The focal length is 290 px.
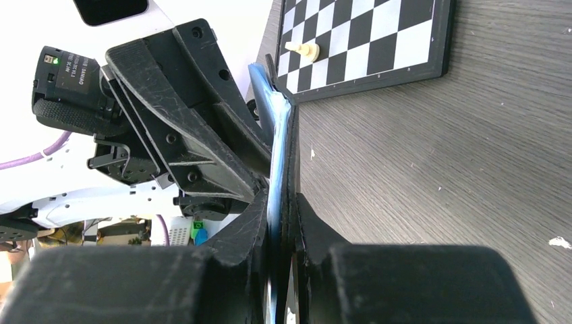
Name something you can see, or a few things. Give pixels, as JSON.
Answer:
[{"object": "holder", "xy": [276, 135]}]

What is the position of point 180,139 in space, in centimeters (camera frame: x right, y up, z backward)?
(-7.1, 1.6, -19.3)

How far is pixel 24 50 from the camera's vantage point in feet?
1.751

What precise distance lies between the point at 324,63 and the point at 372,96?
0.088m

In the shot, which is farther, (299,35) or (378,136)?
(299,35)

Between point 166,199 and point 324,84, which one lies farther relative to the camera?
point 166,199

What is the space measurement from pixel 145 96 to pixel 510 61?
246mm

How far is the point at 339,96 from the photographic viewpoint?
0.371 m

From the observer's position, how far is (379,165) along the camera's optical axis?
0.305 metres

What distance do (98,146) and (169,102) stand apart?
0.190 meters

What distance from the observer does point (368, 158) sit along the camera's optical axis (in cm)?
31.8

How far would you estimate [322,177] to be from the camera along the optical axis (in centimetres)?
38.9

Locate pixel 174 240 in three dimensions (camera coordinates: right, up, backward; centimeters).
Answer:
(-25.3, -17.3, -64.8)

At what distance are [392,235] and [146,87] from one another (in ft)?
0.801

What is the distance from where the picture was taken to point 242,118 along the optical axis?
173mm

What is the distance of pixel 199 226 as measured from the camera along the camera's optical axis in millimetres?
677

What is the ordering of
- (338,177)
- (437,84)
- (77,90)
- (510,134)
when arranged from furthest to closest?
(338,177) → (437,84) → (77,90) → (510,134)

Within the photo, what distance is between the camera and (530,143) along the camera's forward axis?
19.1 cm
